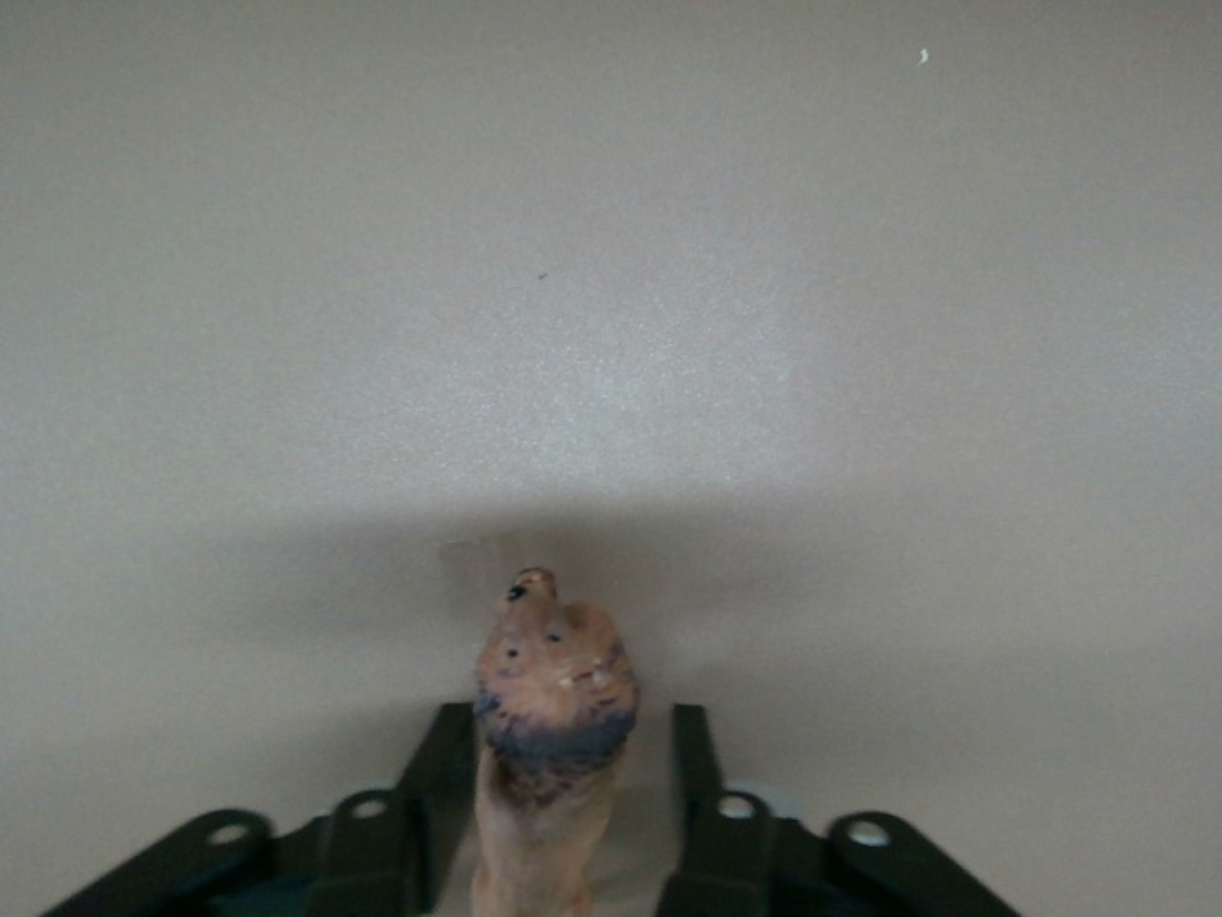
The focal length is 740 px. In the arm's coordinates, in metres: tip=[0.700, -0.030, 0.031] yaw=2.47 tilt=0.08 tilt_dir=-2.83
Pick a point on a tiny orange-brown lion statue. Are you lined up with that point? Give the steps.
Tiny orange-brown lion statue: at (552, 736)
Going straight down, the gripper lands at: (570, 746)
Offset right in the image ≈ -0.003 m
Offset up in the image ≈ 0.012 m
Image right, in the arm's axes = (cos(yaw), sin(yaw)) = (cos(2.47), sin(2.47)) = (-0.783, 0.622)
Image up, in the arm's axes = (-sin(yaw), cos(yaw)) = (-0.622, -0.783)
Move = offset right × image right + offset up × image up = -0.003 × (-0.783, 0.622) + 0.012 × (-0.622, -0.783) = (-0.005, -0.011) m
Goal = tip + move = (0.700, -0.030) + (-0.005, -0.011) = (0.695, -0.041) m
Length of the move = √((-0.005)² + (-0.011)²) = 0.012 m
Lined up (within 0.02 m)? 0.012 < 0.02, so yes
